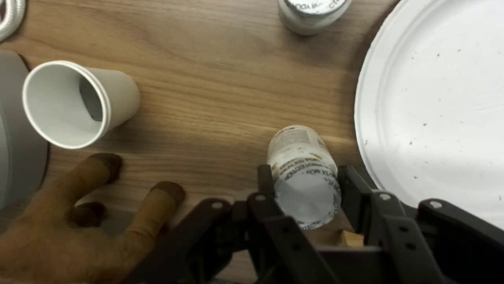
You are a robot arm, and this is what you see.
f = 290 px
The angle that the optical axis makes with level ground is 73 degrees.
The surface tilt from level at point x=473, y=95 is 0 degrees.
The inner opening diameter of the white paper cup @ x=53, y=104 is 5.6 centimeters.
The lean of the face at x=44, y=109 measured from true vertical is 17 degrees.
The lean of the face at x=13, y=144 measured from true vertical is 3 degrees.
